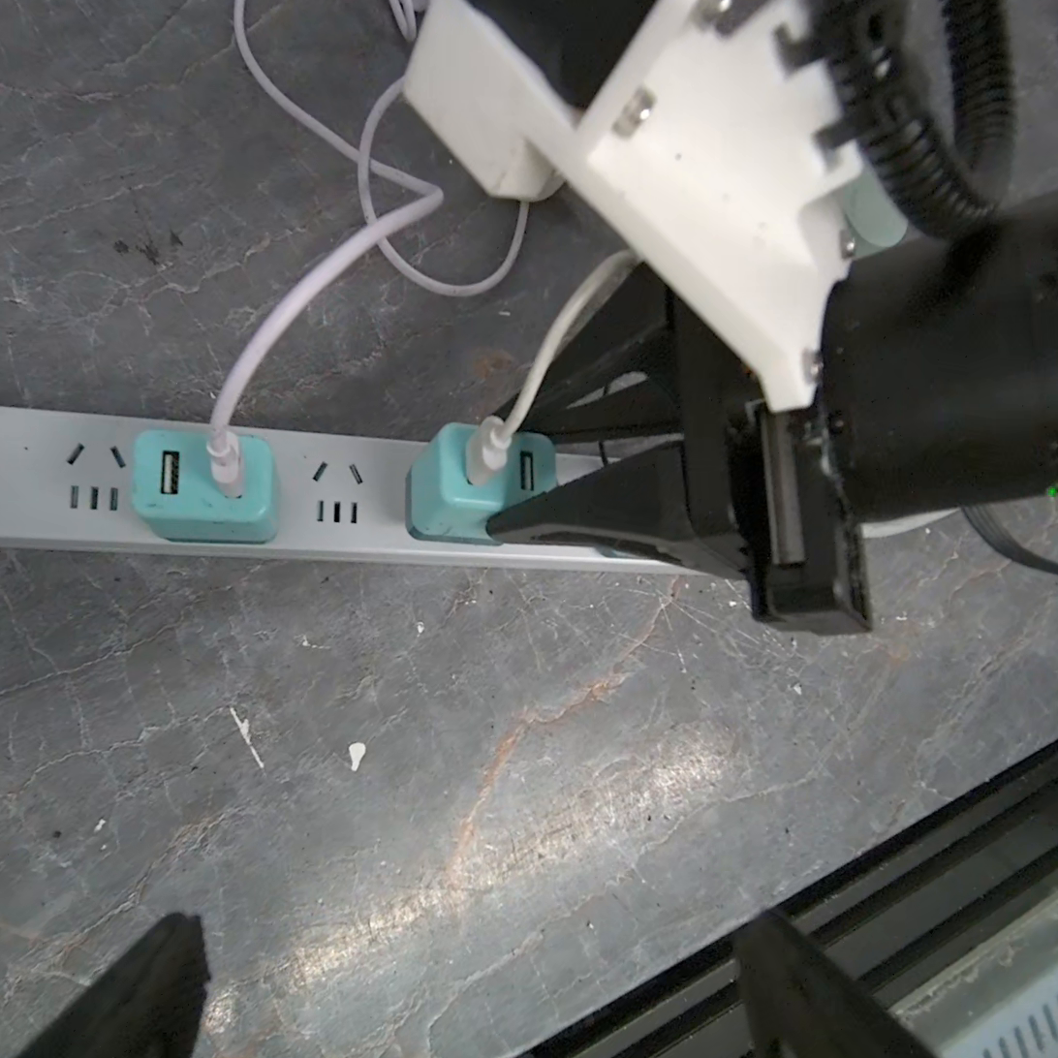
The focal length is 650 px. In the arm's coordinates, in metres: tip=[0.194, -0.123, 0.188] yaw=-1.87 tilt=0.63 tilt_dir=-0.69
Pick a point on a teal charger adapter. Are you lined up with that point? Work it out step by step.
Teal charger adapter: pixel (178, 502)
Where the gripper would land if lowered vertically: (351, 742)
Gap right in the image ~ -0.059 m
Gap up in the image ~ 0.079 m
Image right, in the arm's axes = (cos(yaw), sin(yaw)) = (cos(-1.87), sin(-1.87)) = (-0.295, -0.956)
Image up, in the arm's axes = (-sin(yaw), cos(yaw)) = (0.956, -0.295)
Move = gap right * image right + gap up * image up = -0.059 * (-0.295, -0.956) + 0.079 * (0.956, -0.295) = (0.093, 0.033) m
Target = tip + move = (0.194, -0.123) + (0.093, 0.033) = (0.287, -0.090) m
Distance to move = sqrt(0.093**2 + 0.033**2) = 0.099 m
Lined up (within 0.02 m)? 0.099 >= 0.02, so no
